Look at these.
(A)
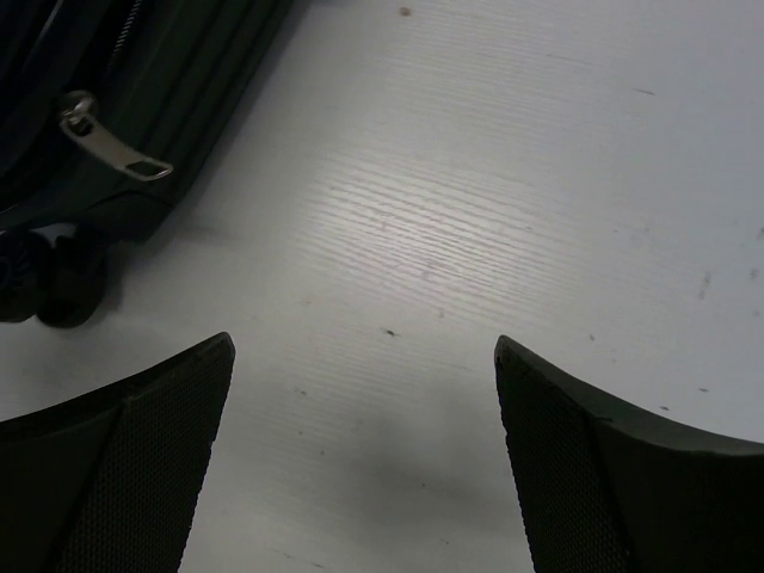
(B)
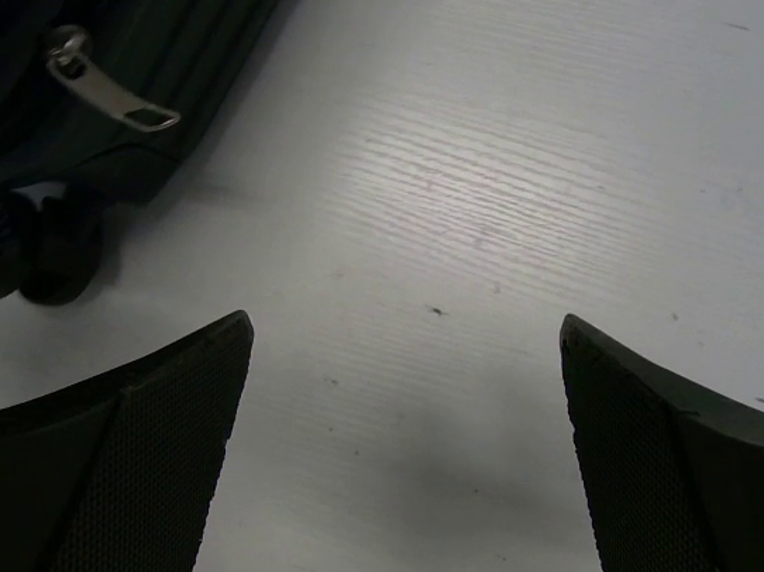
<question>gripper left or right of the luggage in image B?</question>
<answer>Right.</answer>
